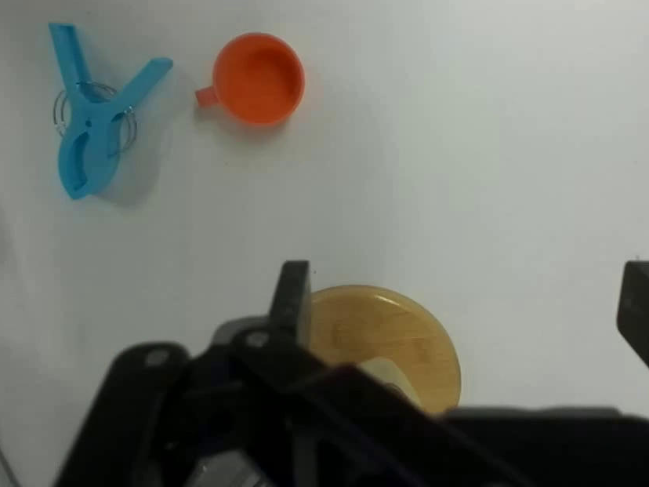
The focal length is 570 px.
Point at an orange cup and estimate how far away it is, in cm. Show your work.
Pixel: (256, 89)
Endpoints: (214, 63), (301, 94)
Size in the image = √((301 - 214)² + (94 - 63)²) = 92 px
Real size ≈ 5.9 cm
Depth = focal length · real size / size in the image = 570 · 5.9 / 92 = 36.6 cm
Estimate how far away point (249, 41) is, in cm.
37.1
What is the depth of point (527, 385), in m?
0.456
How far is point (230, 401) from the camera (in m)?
0.113
